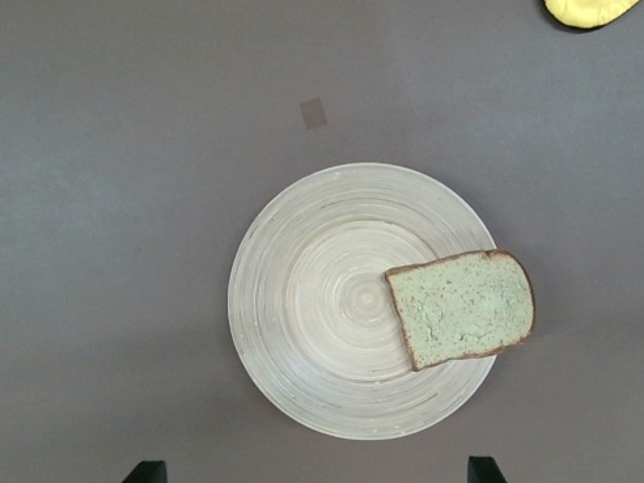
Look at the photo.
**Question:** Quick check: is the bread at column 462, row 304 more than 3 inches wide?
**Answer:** yes

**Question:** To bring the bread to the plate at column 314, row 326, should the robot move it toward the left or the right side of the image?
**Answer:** left

